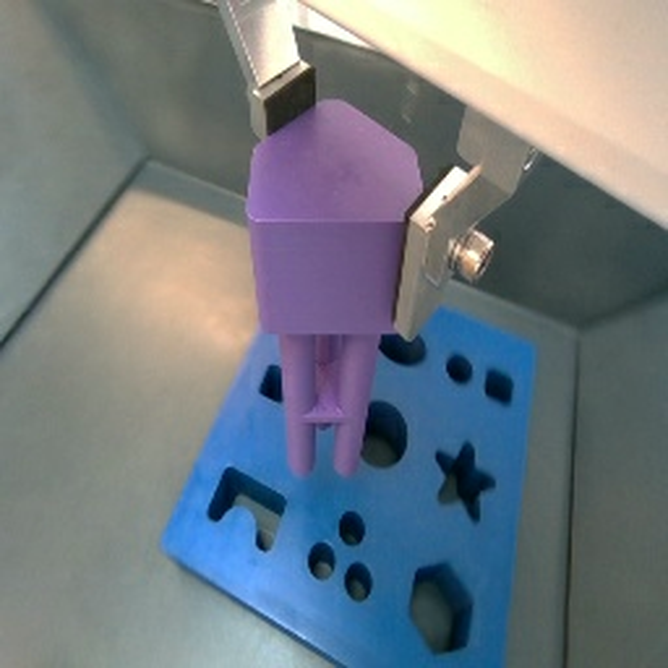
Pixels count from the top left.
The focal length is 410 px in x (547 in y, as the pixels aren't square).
The point at column 502, row 601 lies at roughly 26.9 cm from the camera.
In camera coordinates, the point at column 123, row 512 has a depth of 33.8 cm.
Of the point at column 100, row 22 and the point at column 630, row 426, the one with the larger depth is the point at column 100, row 22.
The depth of the point at column 283, row 470 is 30.4 cm.
Relative to the camera, the point at column 504, row 236 sits at a depth of 40.3 cm.
The camera's distance to the point at column 371, row 624 comes out to 26.1 cm.
A string stretched from the point at column 504, row 236 to the point at column 283, row 470 would measure 27.6 cm.
The distance of the point at column 502, row 601 from the point at column 123, row 512 is about 29.5 cm.
